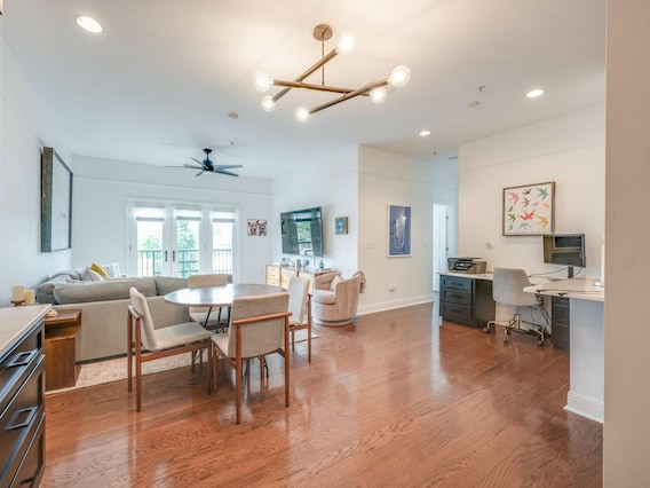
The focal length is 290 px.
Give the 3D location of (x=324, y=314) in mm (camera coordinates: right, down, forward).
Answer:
(-23, 1057, 4399)

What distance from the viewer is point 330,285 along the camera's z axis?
201 inches

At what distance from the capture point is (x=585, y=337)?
7.41 feet

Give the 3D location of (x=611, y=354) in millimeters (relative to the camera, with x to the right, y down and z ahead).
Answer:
(1090, 421, 1173)

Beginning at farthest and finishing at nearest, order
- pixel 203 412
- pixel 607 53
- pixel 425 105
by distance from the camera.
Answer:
pixel 425 105
pixel 203 412
pixel 607 53

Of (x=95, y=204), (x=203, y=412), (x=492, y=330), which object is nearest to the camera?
(x=203, y=412)

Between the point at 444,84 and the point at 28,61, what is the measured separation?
3.92 metres

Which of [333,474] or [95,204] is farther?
[95,204]

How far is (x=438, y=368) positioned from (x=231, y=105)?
3.69 meters

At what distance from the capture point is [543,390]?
2.60 m

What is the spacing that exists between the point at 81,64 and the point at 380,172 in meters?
4.24

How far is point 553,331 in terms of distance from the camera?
12.1 ft

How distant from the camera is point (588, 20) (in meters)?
2.21

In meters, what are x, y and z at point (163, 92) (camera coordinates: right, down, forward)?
(-1.76, -1.64, 3.07)

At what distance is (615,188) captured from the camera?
1156mm

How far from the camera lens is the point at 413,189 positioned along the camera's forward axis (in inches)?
229

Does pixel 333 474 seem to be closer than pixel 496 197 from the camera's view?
Yes

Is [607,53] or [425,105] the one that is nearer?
[607,53]

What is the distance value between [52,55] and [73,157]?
3805 mm

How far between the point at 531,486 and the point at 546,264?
3.29 meters

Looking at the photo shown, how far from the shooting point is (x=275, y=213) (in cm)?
763

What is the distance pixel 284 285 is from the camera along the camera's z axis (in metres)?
6.05

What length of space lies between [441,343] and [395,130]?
300 centimetres
